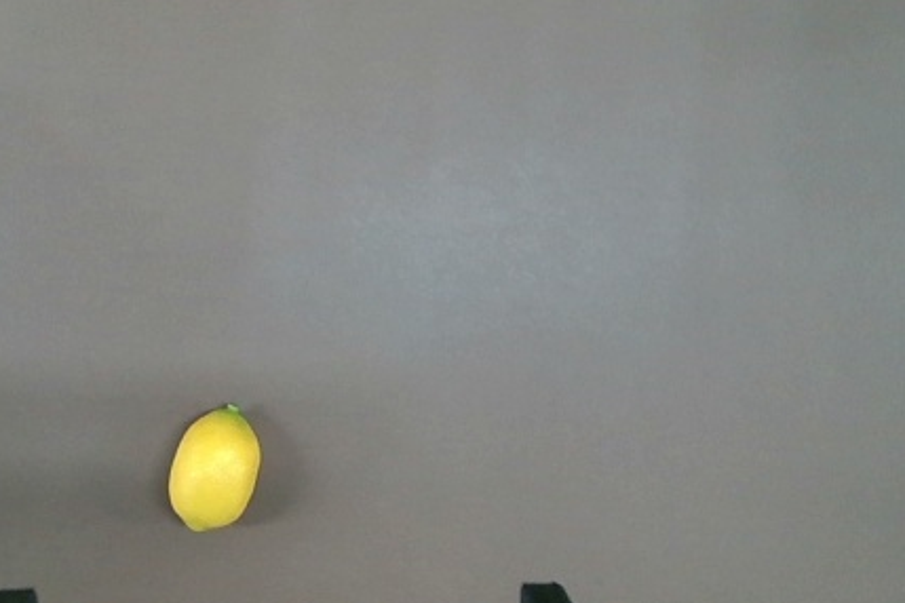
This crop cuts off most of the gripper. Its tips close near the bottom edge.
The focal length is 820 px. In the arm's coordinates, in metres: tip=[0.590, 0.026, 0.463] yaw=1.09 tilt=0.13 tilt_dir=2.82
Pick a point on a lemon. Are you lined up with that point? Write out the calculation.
Lemon: at (216, 464)
Going straight down, the gripper lands at: (329, 383)
Gap right in the picture ~ -0.079 m
Gap up in the picture ~ -0.050 m
Picture right, in the arm's axes = (cos(yaw), sin(yaw)) = (cos(1.09), sin(1.09)) = (0.462, 0.887)
Picture up, in the arm's axes = (-sin(yaw), cos(yaw)) = (-0.887, 0.462)
Move = gap right * picture right + gap up * picture up = -0.079 * (0.462, 0.887) + (-0.050) * (-0.887, 0.462) = (0.008, -0.093) m
Target = tip + move = (0.590, 0.026) + (0.008, -0.093) = (0.598, -0.067) m
Distance to move = sqrt(0.008**2 + (-0.093)**2) = 0.093 m
Lined up (within 0.02 m)? 0.093 >= 0.02, so no
